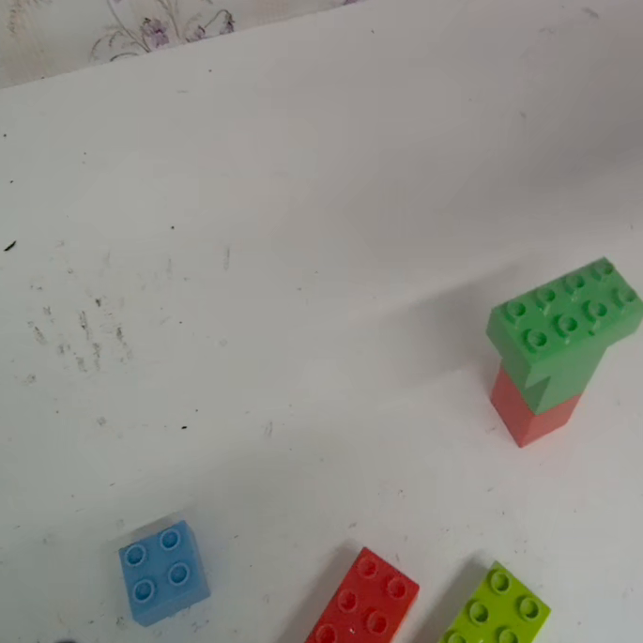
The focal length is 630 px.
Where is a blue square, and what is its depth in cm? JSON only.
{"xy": [160, 565], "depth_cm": 29.1}
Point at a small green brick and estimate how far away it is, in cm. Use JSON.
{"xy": [486, 639], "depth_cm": 27.8}
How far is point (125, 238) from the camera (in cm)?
42.0
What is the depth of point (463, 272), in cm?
41.2
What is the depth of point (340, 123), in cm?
48.7
